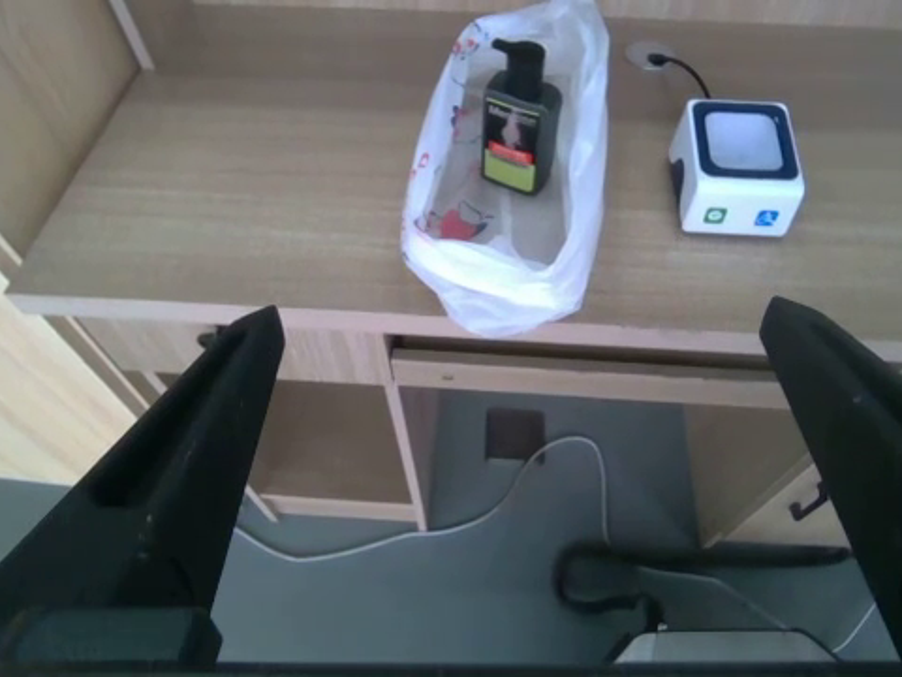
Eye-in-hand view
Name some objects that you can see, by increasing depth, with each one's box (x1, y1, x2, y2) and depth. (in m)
dark green pump bottle: [481, 39, 562, 196]; 0.525 m
white cube device: [669, 100, 804, 237]; 0.532 m

